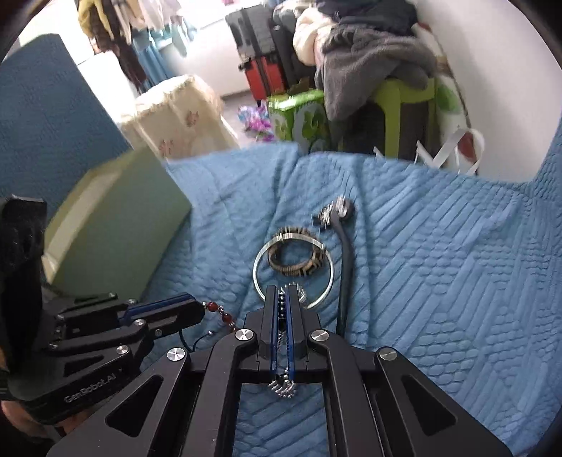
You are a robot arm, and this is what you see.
The surface at column 454, row 164 is how far from the camera? In centimetres, please. Tell me briefly. -> Estimated at 39.7 cm.
Kindly provide the distance between the surface at column 318, row 392 and the surface at column 270, row 266. In centimetres, please. Tell me briefly. -> Around 11.1 cm.
The surface at column 270, row 266 or the surface at column 318, row 392, farther from camera? Tell me briefly. -> The surface at column 270, row 266, I'd say.
Nearer to camera: the surface at column 178, row 345, or the surface at column 406, row 329? Tell me briefly. -> It looks like the surface at column 406, row 329 is nearer.
Need the farther of the surface at column 149, row 151 and the surface at column 217, row 105 from the camera. Tell me briefly. -> The surface at column 217, row 105, I'd say.
how far away is the surface at column 454, row 164 from the surface at column 178, row 345
In centimetres, please. Tell me briefly. -> 62.9 cm or so.
How far apart, point to point, are the surface at column 149, row 151 and the surface at column 406, row 329? In centimetres, please. Tell me briefly. -> Straight line: 29.2 cm.
